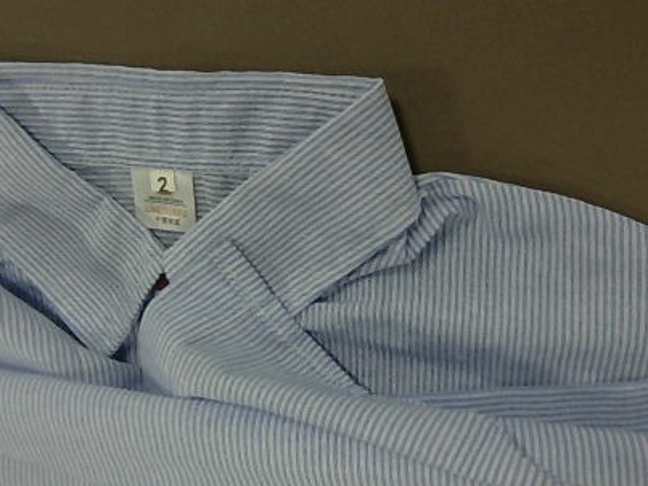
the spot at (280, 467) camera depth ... 0.296 m
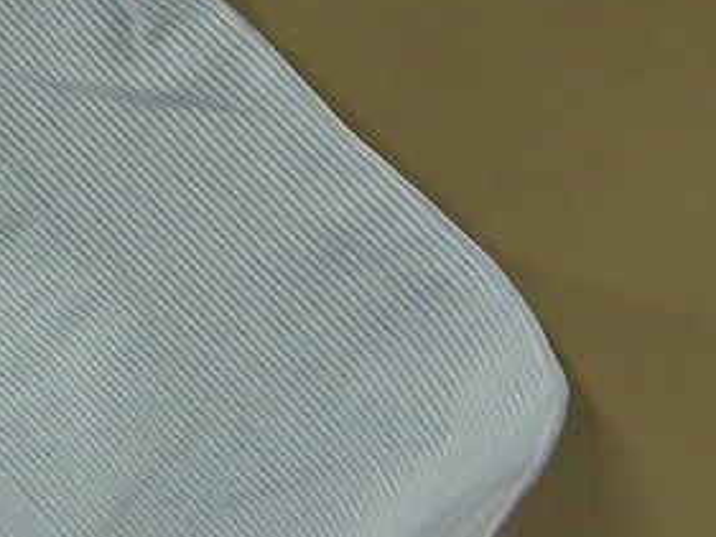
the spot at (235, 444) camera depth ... 0.327 m
